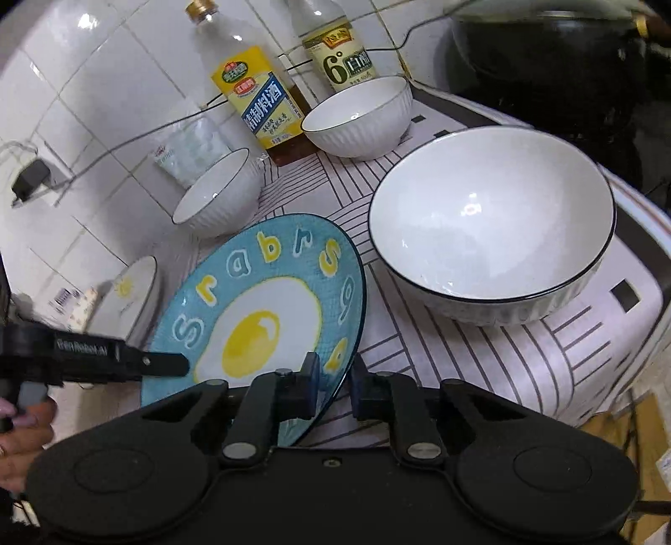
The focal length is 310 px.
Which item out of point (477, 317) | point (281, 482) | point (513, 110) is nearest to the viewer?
point (281, 482)

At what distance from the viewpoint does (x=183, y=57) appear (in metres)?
0.314

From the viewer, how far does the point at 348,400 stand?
0.159 m

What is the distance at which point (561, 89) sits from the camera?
0.662ft

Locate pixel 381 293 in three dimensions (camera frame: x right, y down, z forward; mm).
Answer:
(31, 2, 196)

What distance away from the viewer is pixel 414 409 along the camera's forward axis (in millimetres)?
75

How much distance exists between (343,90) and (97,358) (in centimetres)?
36.2

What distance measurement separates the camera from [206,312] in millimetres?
259

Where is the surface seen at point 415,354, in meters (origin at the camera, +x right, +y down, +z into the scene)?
(0.045, 0.034, 0.162)

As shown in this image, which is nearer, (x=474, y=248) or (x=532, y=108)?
(x=474, y=248)

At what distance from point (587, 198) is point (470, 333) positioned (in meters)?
0.092

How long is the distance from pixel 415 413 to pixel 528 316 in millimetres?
64

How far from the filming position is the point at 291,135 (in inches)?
14.25

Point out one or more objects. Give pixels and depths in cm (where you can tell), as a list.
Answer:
- black pot (566, 63)
- plastic bag (189, 151): 37.5 cm

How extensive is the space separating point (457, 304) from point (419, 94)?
38.6 cm

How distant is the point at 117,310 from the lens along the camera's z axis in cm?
40.0

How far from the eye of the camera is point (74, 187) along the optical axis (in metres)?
0.387

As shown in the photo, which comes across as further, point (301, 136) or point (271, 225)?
point (301, 136)
